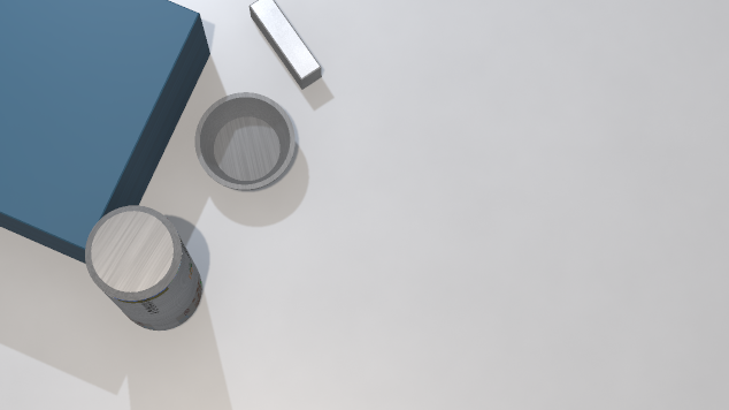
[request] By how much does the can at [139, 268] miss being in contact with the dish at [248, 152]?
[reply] 0.047 metres
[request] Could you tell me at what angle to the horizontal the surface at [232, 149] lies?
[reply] 0°
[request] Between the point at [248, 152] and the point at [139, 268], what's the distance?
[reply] 0.171 metres
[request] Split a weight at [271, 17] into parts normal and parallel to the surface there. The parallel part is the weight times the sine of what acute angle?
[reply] 0°
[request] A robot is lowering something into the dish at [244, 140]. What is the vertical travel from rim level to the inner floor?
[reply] 0.020 metres
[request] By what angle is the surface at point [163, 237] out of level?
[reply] 1°
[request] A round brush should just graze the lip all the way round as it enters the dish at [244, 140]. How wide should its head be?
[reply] 0.057 metres
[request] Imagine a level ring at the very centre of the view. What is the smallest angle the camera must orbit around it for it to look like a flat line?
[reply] 78°
